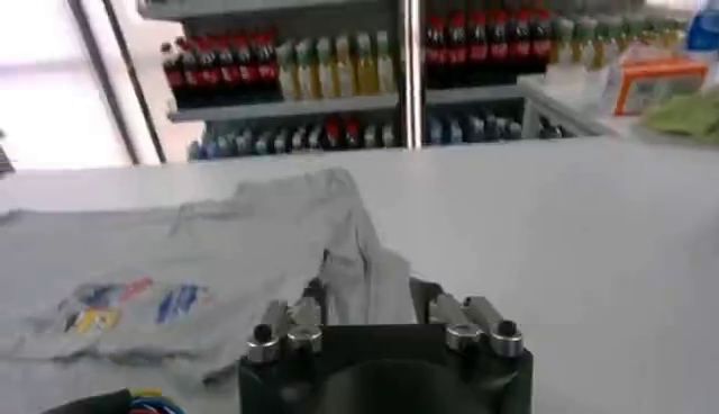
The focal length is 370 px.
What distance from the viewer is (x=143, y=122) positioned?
2.097m

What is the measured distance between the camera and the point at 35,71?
2.015 meters

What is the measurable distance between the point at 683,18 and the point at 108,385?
5.832 ft

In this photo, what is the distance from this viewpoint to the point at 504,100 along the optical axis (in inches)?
60.08

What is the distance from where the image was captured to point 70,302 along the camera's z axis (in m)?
0.378

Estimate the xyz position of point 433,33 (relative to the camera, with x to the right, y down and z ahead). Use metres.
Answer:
(0.240, -0.625, 1.280)

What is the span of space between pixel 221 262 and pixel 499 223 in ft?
1.078

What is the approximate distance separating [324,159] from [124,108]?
1.940 m

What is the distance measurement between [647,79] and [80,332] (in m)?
0.991

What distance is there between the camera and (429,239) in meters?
0.429

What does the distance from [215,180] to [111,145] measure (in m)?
2.032

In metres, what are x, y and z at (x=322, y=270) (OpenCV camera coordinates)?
(-0.043, 0.059, 0.394)

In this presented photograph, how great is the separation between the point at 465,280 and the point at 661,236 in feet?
0.755

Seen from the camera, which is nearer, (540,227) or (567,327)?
(567,327)

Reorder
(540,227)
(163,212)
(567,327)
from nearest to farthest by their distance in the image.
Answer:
(567,327), (540,227), (163,212)

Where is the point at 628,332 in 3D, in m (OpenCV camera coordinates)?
(0.213, 0.095, 0.296)

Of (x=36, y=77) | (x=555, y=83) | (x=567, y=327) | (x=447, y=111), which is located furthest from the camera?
(x=36, y=77)

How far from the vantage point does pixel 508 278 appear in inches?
14.22

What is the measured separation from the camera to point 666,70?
721 mm

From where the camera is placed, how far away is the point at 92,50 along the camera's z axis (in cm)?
192.2

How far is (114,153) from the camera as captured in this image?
2.219 m

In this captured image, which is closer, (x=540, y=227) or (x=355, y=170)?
(x=540, y=227)

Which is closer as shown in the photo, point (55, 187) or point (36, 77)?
point (55, 187)
